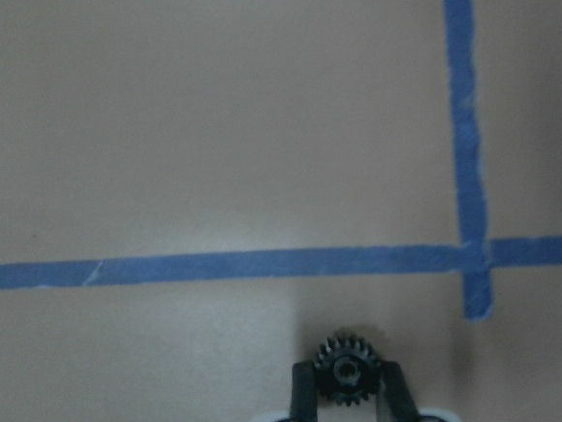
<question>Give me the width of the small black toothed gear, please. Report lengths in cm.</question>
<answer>About 2.2 centimeters</answer>
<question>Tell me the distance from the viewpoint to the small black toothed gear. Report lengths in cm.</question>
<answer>About 15.5 centimeters</answer>
